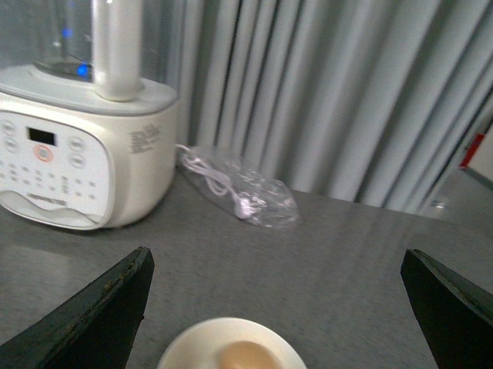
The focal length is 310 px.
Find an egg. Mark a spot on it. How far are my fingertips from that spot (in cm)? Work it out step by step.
Where the fingertips would meet: pixel (271, 257), depth ≈ 10.0 cm
Egg: pixel (242, 354), depth ≈ 24.9 cm
Ahead = object depth − fingertip depth = 24.9 − 10.0 = 14.9 cm
Right of the fingertips ≈ -1.2 cm
Down from the fingertips ≈ 11.3 cm
Straight-line distance = √(ahead² + right² + down²) = √(14.9² + (-1.2)² + 11.3²) = 18.7 cm
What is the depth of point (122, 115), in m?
0.334
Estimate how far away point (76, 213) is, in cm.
36.0
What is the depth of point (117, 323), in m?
0.079
